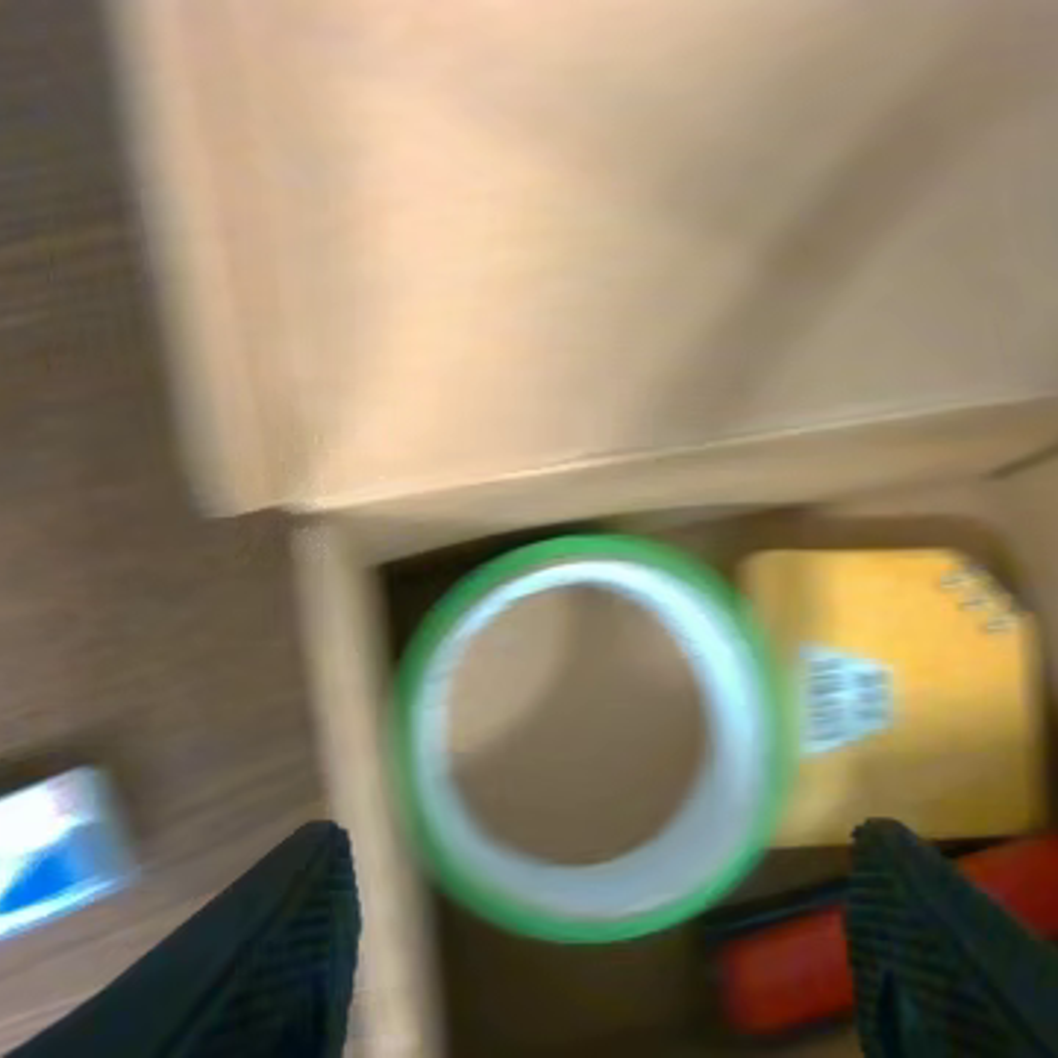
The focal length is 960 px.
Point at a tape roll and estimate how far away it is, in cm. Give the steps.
Pixel: (606, 900)
Opposite edges: (535, 544), (646, 934)
Span in pixels = √((646 - 535)² + (934 - 544)²) = 405 px
Actual span ≈ 8.9 cm
Depth = focal length · actual span / span in pixels = 960 · 8.9 / 405 = 21.1 cm
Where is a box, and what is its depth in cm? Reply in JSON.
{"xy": [777, 274], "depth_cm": 17.5}
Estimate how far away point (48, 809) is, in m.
0.240
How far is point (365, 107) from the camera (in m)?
0.159
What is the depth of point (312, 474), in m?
0.163
